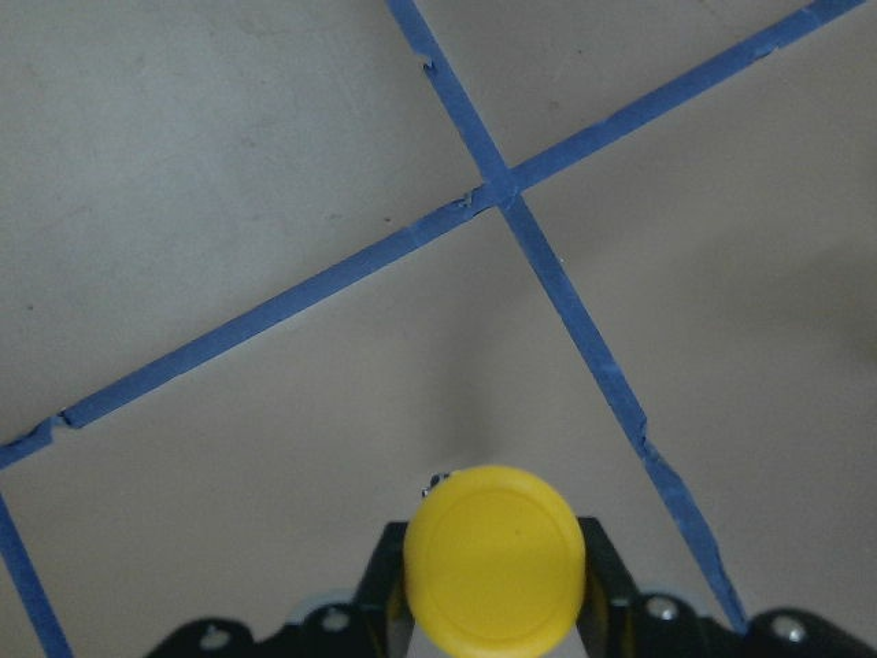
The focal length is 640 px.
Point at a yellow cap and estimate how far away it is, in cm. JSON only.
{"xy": [495, 542], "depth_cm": 14.1}
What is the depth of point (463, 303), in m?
0.249
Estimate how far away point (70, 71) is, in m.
0.269
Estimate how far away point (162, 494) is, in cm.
25.2
